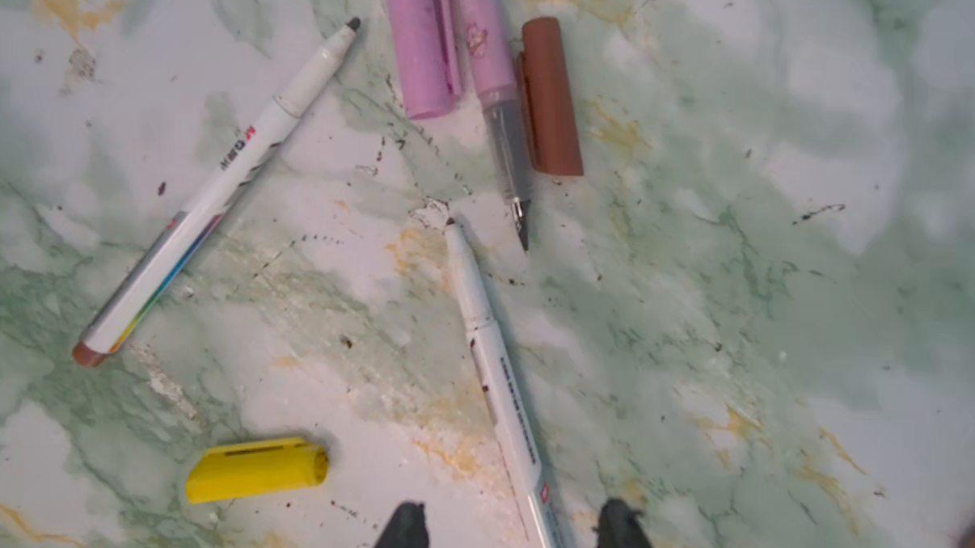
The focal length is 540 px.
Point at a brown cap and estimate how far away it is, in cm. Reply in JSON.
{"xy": [551, 94], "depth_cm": 14.9}
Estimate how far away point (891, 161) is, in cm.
15.2
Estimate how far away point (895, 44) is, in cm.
15.0
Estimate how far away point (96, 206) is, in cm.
17.4
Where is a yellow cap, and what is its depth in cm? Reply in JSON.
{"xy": [256, 468], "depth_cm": 16.5}
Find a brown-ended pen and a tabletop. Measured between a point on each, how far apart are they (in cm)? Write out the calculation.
Brown-ended pen: at (226, 187), depth ≈ 16.2 cm
Tabletop: at (865, 86), depth ≈ 15.1 cm
Difference in the image plane ≈ 18.5 cm
Depth difference = 16.2 - 15.1 = 1.1 cm
Total distance = √(difference in the image plane² + depth difference²) = √(18.5² + 1.1²) = 18.5 cm
